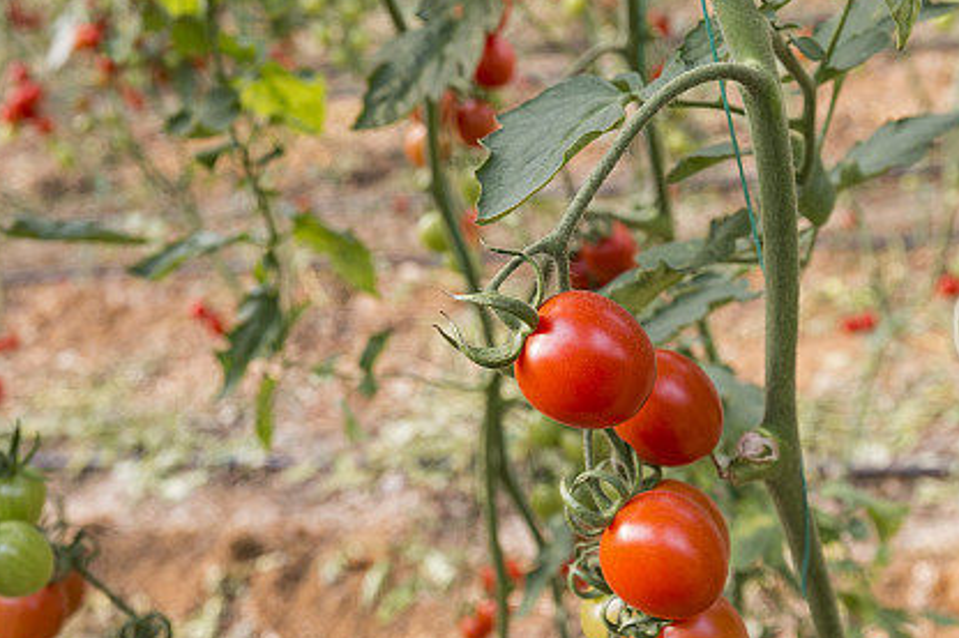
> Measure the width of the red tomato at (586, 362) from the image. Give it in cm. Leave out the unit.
2.9
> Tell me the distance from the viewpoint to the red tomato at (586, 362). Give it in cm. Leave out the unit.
31.3
